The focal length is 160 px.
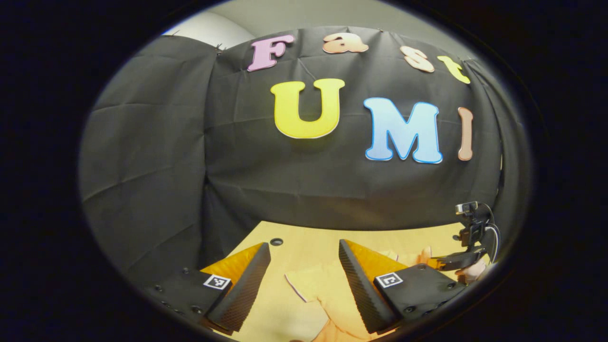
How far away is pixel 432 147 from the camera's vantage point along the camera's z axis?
52.8 centimetres

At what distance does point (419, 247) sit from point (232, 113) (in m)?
1.31

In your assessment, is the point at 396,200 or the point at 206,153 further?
the point at 206,153

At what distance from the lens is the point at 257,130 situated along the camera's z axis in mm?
786

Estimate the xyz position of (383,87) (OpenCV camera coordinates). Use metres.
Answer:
(0.417, -0.515, 0.592)

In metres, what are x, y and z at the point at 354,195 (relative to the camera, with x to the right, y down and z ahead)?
(0.238, 0.111, 0.671)

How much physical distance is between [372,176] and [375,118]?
0.31 m

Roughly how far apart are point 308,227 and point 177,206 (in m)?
0.77

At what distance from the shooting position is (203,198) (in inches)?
33.99

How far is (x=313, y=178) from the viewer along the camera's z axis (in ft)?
2.35

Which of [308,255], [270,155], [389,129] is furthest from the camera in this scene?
[270,155]

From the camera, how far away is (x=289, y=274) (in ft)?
1.34

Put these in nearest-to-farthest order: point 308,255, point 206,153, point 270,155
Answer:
point 308,255, point 270,155, point 206,153

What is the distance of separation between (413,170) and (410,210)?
0.23 m

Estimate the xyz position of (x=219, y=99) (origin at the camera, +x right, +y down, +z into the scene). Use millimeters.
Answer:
(-615, -628, 865)

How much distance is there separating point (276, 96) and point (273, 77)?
0.19 meters

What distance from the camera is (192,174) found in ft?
2.62

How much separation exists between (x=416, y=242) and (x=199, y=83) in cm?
182.0

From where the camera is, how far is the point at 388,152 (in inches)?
24.08

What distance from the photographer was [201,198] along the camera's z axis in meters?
0.84

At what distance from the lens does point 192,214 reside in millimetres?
744

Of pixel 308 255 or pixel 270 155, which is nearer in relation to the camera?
pixel 308 255

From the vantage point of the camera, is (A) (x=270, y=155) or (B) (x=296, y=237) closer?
(B) (x=296, y=237)
